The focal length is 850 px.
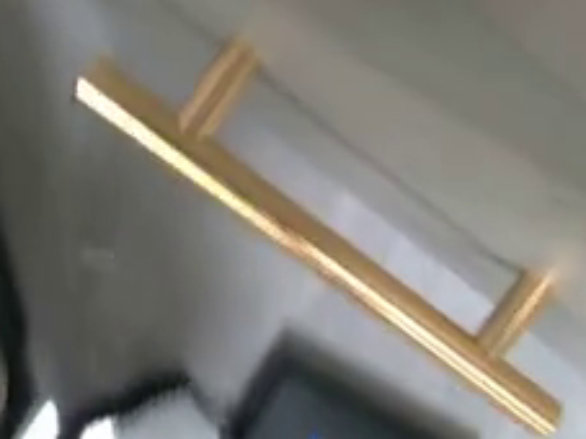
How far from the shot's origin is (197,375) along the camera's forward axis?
0.69m

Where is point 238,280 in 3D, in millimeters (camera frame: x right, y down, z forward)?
(-45, 49, 679)

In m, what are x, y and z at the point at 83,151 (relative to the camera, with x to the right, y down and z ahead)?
(-0.161, -0.052, 0.636)

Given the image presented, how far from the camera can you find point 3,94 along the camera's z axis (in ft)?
2.02

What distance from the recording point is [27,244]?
647mm

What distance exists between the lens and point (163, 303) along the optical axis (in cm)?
67.3

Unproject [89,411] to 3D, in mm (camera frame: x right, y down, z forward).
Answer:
(-171, 160, 682)

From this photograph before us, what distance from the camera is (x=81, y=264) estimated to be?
2.146 ft

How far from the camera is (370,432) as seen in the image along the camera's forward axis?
2.318 ft

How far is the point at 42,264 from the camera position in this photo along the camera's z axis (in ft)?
2.13

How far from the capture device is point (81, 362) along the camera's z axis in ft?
2.21

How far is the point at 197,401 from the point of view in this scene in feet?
2.29
